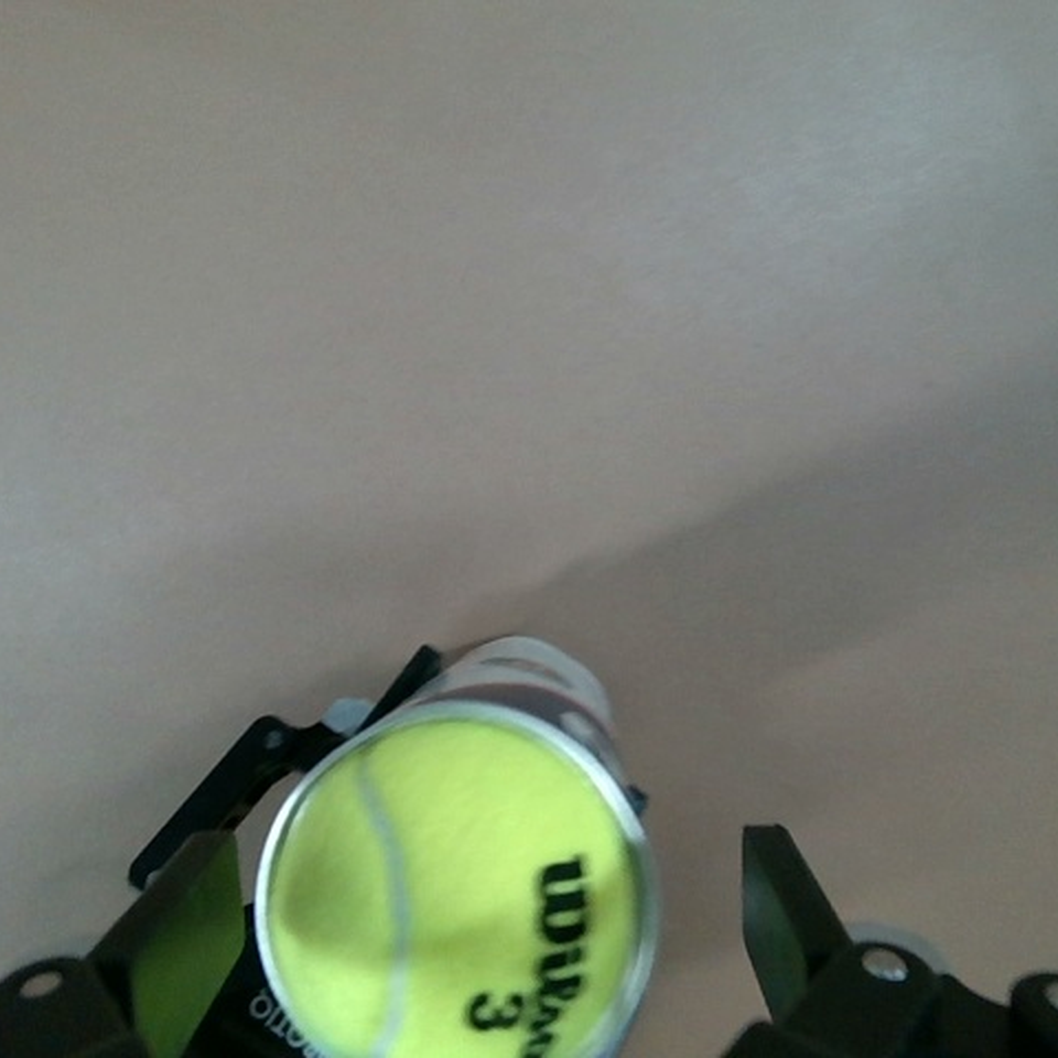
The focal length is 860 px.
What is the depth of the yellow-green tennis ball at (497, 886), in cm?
17.0
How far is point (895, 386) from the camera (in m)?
0.347
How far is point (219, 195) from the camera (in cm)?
32.9
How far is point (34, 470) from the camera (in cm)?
34.4
